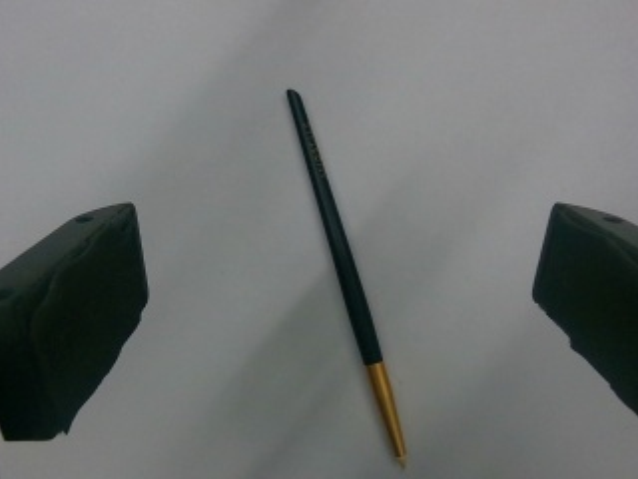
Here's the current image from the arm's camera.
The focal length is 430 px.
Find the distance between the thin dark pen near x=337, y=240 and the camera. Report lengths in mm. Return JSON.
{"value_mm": 166}
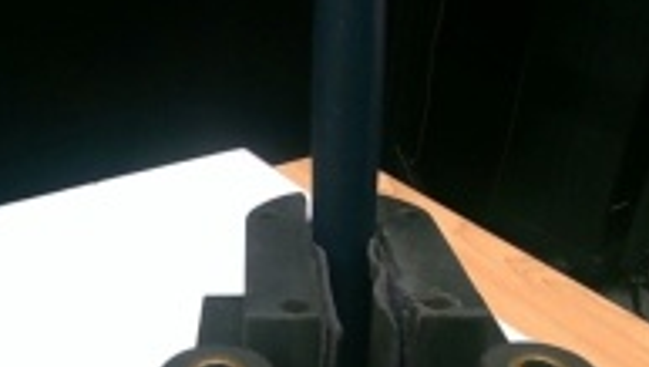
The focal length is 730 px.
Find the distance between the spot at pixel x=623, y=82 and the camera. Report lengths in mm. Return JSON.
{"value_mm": 1408}
